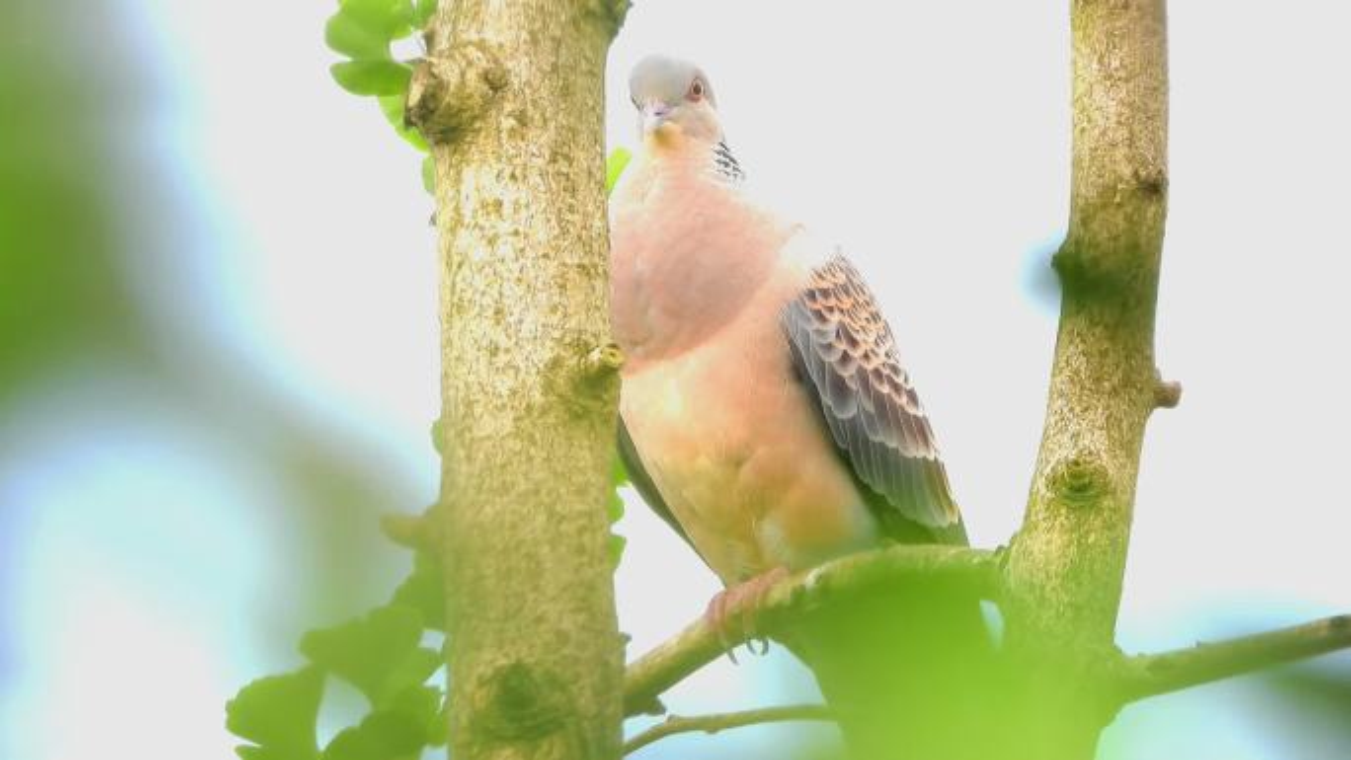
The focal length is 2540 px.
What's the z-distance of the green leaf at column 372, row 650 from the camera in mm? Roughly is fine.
1018
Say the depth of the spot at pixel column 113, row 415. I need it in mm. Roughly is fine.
918
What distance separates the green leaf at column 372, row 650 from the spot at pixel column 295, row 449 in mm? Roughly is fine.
127
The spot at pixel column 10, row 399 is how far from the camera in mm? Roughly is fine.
921
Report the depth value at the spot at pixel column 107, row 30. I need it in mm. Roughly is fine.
924
